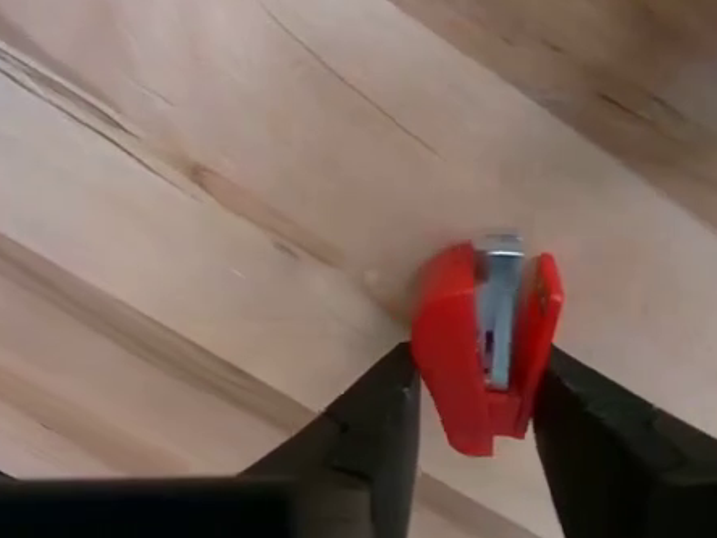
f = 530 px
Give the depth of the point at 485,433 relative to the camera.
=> 0.098m.
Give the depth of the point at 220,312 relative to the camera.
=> 0.132m.
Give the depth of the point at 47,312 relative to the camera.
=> 0.149m.
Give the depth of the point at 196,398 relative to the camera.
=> 0.150m.
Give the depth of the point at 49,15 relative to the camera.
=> 0.106m.
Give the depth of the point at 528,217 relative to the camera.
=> 0.097m.
